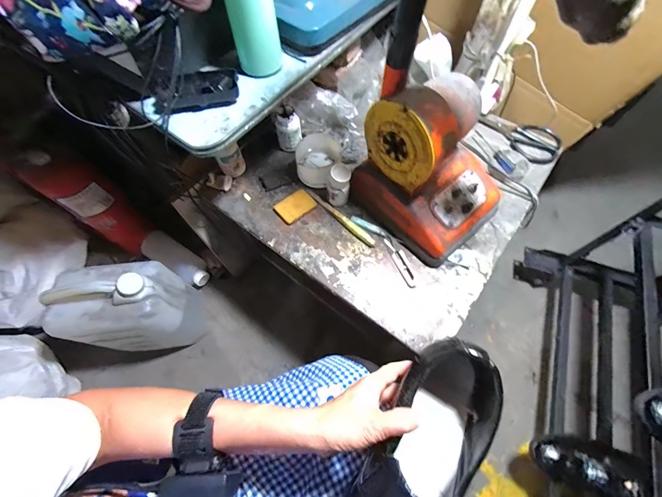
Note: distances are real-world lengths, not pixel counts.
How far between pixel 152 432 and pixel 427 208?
1.496 feet

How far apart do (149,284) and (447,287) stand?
59.6 centimetres

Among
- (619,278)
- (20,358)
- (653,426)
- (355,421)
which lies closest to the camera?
(355,421)

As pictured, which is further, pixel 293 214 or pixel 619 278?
pixel 619 278

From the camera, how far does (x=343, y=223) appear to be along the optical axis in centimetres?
57.8

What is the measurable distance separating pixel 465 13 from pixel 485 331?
81.5 cm

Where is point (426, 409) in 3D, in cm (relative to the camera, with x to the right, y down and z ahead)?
(10.0, 16.8, 31.5)

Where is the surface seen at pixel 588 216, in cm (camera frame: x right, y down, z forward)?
(84.4, -10.4, 98.5)

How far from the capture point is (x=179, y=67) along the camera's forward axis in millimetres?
402

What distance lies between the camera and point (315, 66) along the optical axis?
499 millimetres

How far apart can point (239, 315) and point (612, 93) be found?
3.356ft

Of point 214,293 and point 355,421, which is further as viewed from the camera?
point 214,293

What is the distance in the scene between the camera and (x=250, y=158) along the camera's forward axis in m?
0.642

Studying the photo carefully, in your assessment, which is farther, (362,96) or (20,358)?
(20,358)

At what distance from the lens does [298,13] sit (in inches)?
18.56

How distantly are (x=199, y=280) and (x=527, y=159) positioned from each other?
871mm

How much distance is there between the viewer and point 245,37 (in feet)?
1.415

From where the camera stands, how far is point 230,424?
11.24 inches

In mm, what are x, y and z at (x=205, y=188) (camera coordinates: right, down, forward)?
(-251, -121, 602)

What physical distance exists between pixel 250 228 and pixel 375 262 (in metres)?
0.243

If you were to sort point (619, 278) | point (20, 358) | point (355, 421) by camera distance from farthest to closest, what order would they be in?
point (619, 278) → point (20, 358) → point (355, 421)

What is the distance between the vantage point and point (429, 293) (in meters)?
0.519

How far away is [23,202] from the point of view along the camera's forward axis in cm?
81.7
